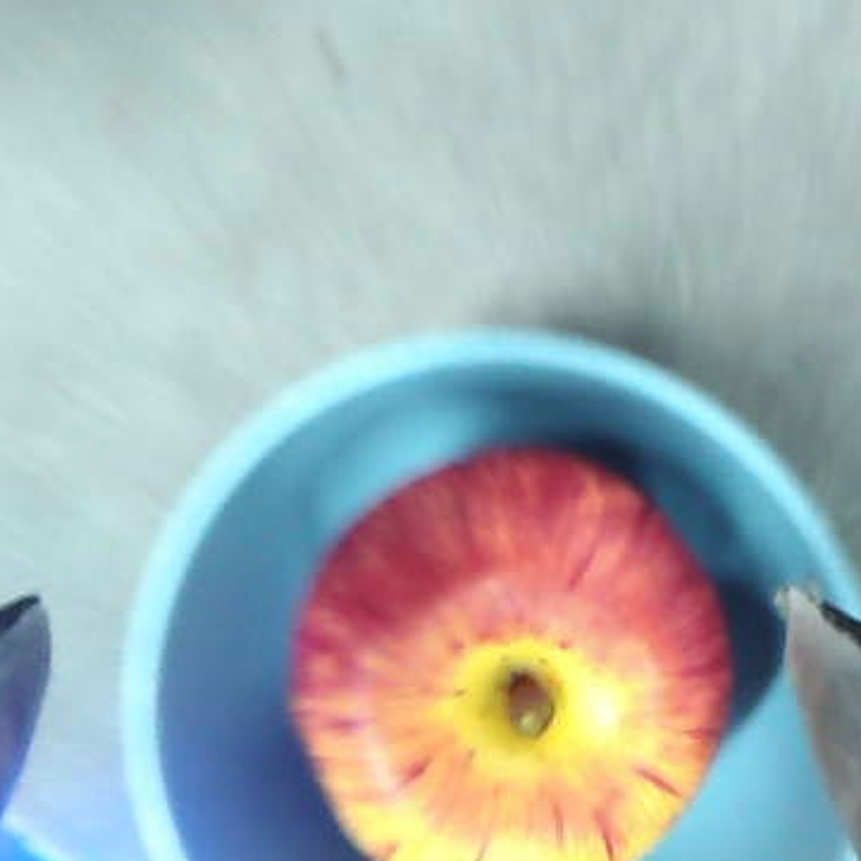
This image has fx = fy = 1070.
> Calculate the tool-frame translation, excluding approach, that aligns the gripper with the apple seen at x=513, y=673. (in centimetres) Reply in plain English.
In the gripper's own frame, pointing the fingers straight at the apple seen at x=513, y=673 calls for a shift of 1.2 centimetres to the right and 2.7 centimetres down.
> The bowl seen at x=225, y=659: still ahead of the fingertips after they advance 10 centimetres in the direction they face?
No.
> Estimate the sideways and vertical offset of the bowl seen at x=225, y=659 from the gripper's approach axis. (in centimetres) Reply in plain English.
The alignment correction needed for the bowl seen at x=225, y=659 in the gripper's frame is 4.0 centimetres to the left and 4.4 centimetres down.
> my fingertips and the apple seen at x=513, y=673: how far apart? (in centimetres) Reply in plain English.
From the fingertips, the distance to the apple seen at x=513, y=673 comes to 4.9 centimetres.
